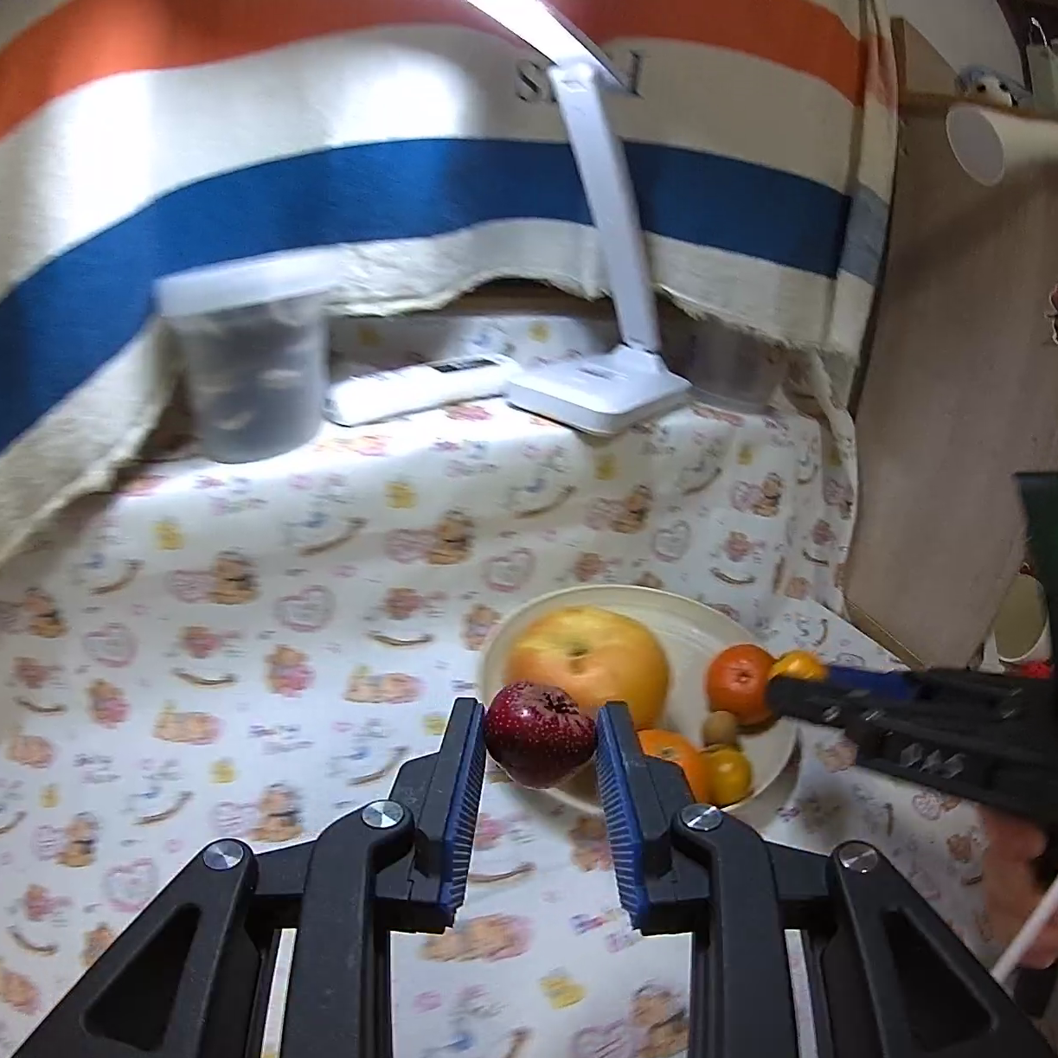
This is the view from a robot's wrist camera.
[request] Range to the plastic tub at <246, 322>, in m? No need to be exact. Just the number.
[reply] 0.21
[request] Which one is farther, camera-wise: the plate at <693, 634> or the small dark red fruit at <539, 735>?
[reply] plate
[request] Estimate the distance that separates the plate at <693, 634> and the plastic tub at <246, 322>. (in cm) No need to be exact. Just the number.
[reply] 34
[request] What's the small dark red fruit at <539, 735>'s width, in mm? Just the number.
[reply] 25
